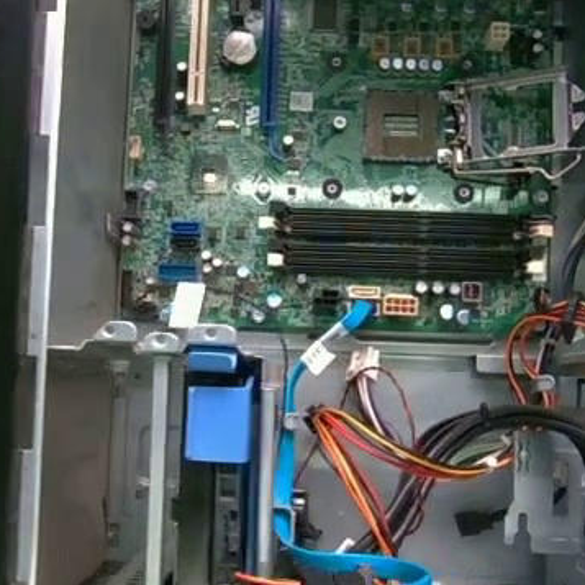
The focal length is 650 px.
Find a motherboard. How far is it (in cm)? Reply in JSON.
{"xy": [353, 118], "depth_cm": 36.8}
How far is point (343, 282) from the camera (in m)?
0.364
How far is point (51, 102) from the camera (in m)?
0.221
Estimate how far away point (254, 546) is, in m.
0.233
